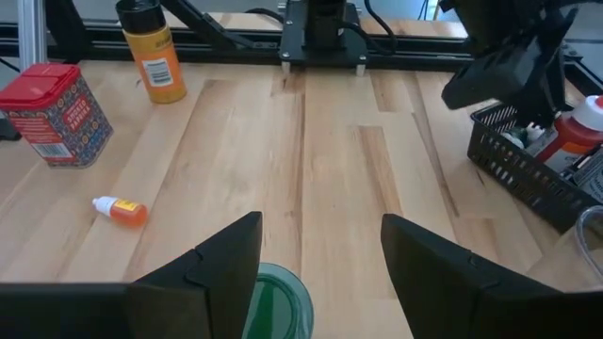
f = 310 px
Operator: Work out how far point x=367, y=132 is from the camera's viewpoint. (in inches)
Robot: 14.0 inches.
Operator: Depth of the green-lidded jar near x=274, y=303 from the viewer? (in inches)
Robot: 4.9 inches.
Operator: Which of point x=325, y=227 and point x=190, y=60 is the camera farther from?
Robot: Point x=190, y=60.
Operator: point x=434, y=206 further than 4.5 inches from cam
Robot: Yes.
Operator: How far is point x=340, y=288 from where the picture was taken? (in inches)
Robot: 9.2 inches.
